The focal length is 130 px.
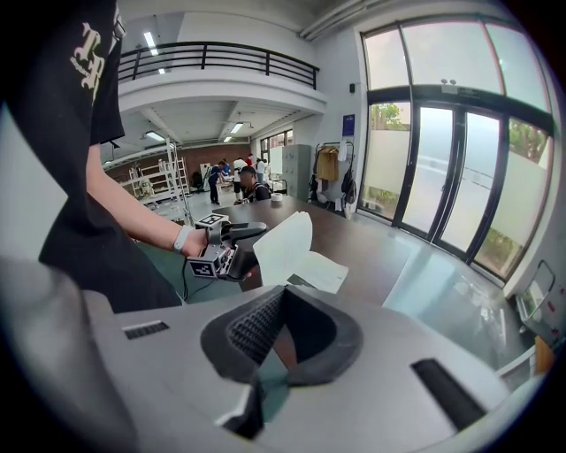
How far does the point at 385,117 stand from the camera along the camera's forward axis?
6.079 ft

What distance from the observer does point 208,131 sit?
4318 millimetres

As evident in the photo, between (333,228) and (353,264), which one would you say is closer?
(353,264)

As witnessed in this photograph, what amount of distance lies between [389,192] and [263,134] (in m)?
5.119

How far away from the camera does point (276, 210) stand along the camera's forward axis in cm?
104.9

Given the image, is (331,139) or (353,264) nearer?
(353,264)

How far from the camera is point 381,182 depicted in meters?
2.370

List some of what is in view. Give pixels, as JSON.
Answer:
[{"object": "raised pages", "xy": [285, 245]}]

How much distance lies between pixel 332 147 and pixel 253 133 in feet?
13.911

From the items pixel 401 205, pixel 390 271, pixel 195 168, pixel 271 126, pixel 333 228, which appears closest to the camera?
pixel 390 271

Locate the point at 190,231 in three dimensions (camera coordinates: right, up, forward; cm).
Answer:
(-21.6, -2.4, 26.6)

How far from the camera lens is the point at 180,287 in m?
1.140

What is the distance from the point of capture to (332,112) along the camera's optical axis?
251.8 centimetres

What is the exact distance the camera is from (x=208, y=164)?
17.650 feet

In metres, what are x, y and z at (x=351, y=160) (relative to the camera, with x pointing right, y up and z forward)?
(1.271, 1.162, 2.302)

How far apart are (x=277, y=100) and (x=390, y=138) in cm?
234.3

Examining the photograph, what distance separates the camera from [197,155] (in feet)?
16.658

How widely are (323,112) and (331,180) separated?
5.712ft
